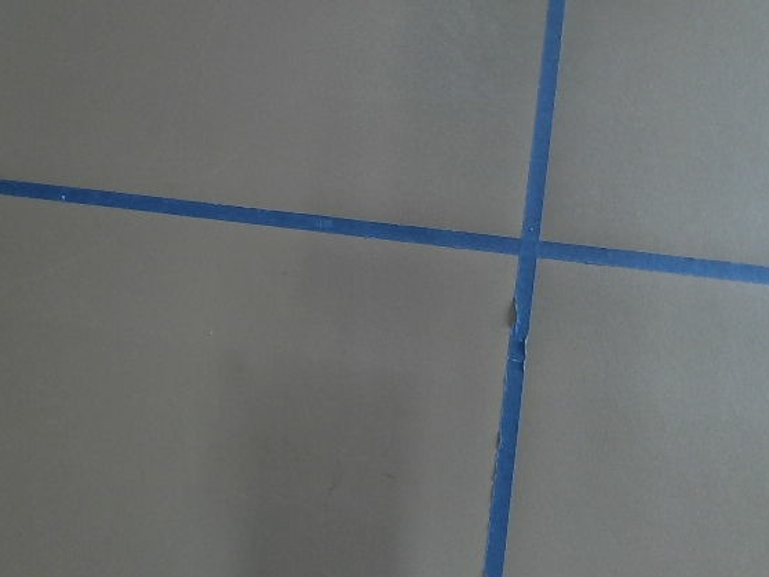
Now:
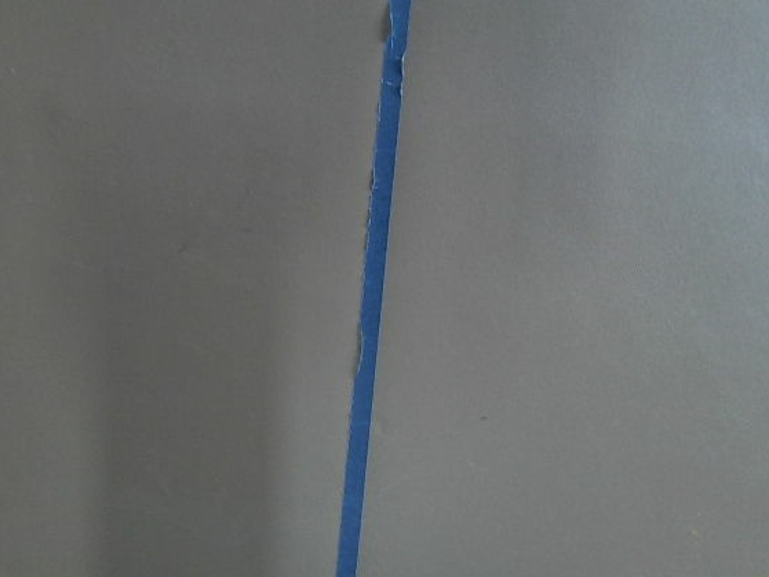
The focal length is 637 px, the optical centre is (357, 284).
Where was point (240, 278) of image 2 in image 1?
[380, 519]
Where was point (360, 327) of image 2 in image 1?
[484, 572]
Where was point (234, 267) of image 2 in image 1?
[376, 508]
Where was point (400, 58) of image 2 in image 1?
[523, 340]
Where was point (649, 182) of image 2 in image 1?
[744, 457]
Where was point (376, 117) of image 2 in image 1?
[503, 387]
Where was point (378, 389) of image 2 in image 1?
out of view
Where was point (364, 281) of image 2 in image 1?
[489, 529]
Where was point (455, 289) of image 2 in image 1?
[572, 543]
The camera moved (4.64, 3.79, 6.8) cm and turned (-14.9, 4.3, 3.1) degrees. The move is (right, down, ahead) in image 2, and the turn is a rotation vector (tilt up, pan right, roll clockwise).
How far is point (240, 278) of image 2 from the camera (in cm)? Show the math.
Same point in image 1: (380, 519)
Lens distortion: small
With the camera's turn undone = (380, 519) rotated by (14.9, -4.3, -3.1) degrees = (340, 343)
Parallax in x = 340 - 240 = 100 px
Pixels from centre = 340 - 357 = -17 px
Depth = (focal length * move right - pixels from centre * move ahead) / parallax = (637 * 4.64 - (-17) * 6.8) / 100 = (2955.68 - (-115.6)) / 100 = 3071.28 / 100 = 30.7 cm
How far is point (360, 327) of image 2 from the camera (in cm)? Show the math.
Same point in image 1: (484, 572)
Lens distortion: small
With the camera's turn undone = (484, 572) rotated by (14.9, -4.3, -3.1) degrees = (437, 382)
Parallax in x = 437 - 360 = 77 px
Pixels from centre = 437 - 357 = 80 px
Depth = (focal length * move right - pixels from centre * move ahead) / parallax = (637 * 4.64 - 80 * 6.8) / 77 = (2955.68 - 544) / 77 = 2411.68 / 77 = 31.3 cm
